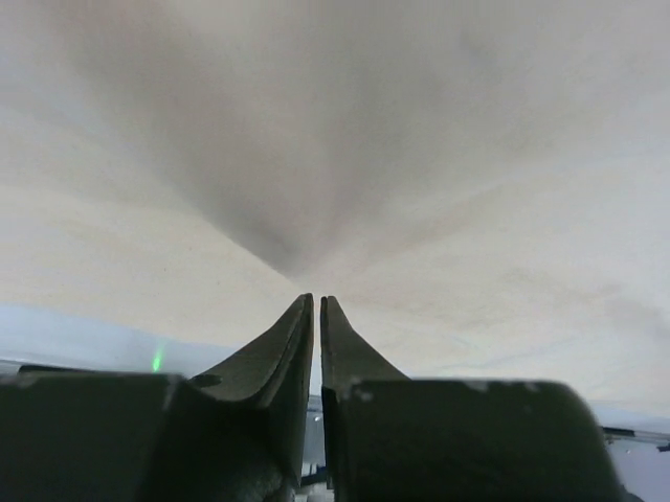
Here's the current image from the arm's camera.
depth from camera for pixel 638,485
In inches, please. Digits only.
30.9
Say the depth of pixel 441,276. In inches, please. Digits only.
8.2
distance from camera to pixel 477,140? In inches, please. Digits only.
5.4
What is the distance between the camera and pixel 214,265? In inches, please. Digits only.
7.7
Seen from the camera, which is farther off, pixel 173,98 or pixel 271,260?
pixel 271,260
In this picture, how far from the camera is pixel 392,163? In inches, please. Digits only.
5.7
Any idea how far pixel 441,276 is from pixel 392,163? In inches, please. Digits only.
3.3
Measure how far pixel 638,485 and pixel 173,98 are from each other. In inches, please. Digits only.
41.1
